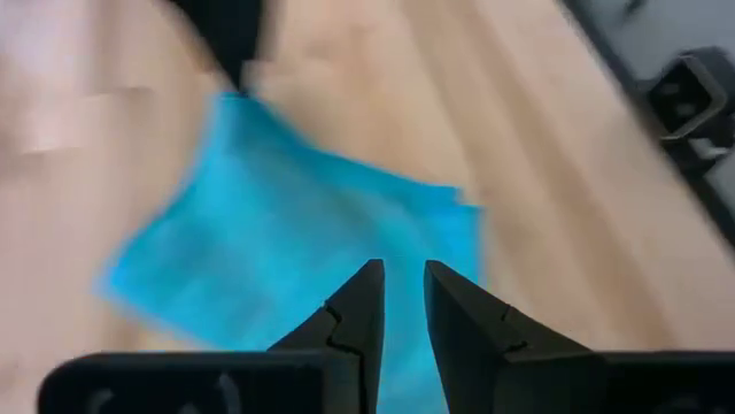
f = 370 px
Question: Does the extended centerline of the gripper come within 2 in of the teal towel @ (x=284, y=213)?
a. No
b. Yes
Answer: a

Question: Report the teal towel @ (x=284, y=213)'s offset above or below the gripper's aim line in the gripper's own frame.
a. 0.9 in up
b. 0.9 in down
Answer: b

